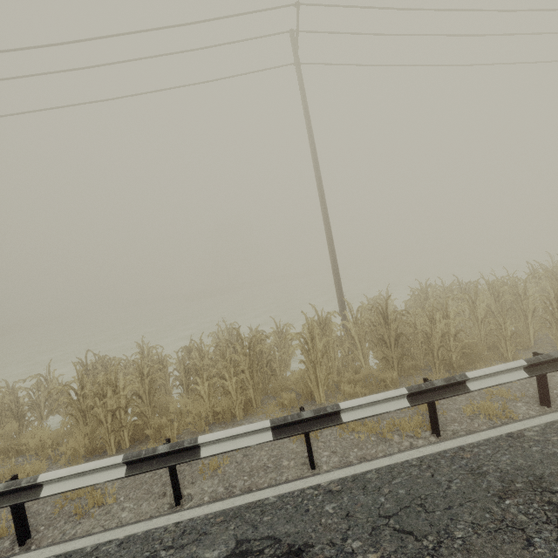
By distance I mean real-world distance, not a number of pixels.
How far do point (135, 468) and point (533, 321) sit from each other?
9.72 metres

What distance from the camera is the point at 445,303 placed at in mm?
6543

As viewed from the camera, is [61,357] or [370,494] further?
[61,357]

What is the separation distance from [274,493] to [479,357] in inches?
222

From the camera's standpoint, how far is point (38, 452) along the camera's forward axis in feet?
19.9

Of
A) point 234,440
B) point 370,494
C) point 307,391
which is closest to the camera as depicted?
point 370,494

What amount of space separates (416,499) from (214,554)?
7.60ft

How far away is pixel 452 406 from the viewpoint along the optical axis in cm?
517

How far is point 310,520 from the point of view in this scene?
3180 millimetres

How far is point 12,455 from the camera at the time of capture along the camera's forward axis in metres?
6.19

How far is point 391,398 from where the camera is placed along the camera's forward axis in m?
4.05

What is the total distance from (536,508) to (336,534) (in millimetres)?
2043

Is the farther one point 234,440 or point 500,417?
point 500,417

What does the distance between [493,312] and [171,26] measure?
13423mm

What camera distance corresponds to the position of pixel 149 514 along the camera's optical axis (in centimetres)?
386

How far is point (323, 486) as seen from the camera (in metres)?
3.66

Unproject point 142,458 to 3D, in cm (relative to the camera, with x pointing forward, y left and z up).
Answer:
(367, 180, -236)

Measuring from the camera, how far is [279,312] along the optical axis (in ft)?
79.0

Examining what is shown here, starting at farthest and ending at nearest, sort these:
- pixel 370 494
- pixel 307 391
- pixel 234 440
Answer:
pixel 307 391 → pixel 234 440 → pixel 370 494

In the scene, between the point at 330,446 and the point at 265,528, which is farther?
the point at 330,446

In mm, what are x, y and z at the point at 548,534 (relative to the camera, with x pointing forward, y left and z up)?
(2570, -2486, -2349)

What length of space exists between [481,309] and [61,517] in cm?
919
